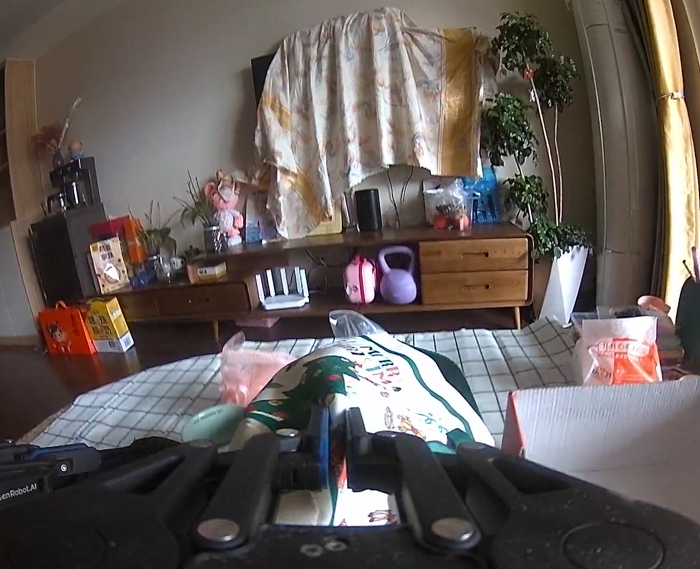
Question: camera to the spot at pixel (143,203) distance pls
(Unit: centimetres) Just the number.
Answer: 219.5

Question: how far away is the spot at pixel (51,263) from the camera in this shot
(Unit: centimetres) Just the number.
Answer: 203.1

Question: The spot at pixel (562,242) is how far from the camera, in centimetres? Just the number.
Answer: 155.7

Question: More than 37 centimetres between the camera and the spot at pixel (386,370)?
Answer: No.

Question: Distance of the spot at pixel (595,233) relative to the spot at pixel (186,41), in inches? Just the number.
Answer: 95.5

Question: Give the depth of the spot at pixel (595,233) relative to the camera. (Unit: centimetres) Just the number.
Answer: 163.7

